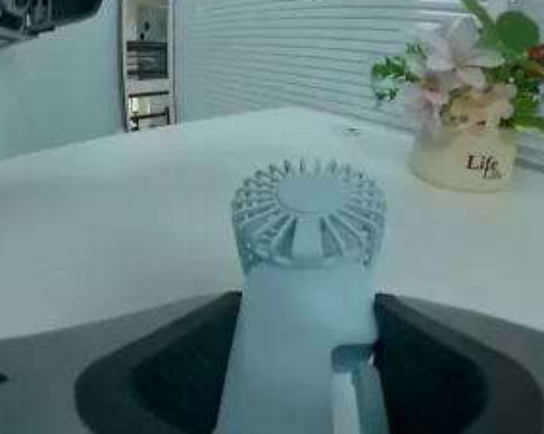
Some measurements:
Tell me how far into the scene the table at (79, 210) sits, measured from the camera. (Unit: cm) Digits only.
23.5
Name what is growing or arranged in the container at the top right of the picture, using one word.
Flowers
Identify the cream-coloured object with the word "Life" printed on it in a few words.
A flower pot
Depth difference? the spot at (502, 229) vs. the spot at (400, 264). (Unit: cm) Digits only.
2.9
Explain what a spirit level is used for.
A spirit level is used to check whether a surface is perfectly horizontal or vertical.
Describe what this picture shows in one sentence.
A gripper with dark pads holds a pale blue object with a round, slotted head above a white surface, with a pot of flowers in the background.
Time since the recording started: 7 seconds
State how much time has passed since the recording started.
7 seconds have passed since the recording started.
